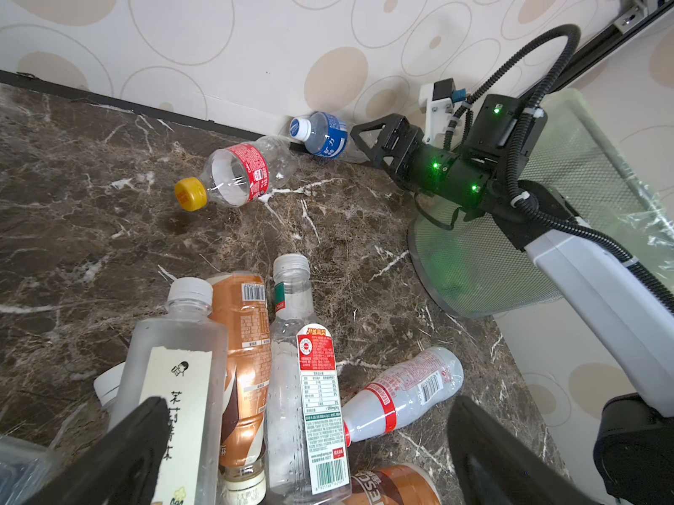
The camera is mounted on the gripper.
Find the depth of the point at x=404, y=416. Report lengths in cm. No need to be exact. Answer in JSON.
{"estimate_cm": 31}
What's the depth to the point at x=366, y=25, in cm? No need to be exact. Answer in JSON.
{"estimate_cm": 38}
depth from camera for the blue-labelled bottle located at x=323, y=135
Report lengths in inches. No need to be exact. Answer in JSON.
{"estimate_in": 18}
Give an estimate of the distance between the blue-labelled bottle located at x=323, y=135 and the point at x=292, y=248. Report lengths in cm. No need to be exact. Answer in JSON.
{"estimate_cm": 19}
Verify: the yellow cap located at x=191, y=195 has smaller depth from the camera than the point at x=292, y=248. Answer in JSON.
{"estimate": true}
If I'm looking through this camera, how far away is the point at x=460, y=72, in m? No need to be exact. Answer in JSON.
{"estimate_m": 0.52}
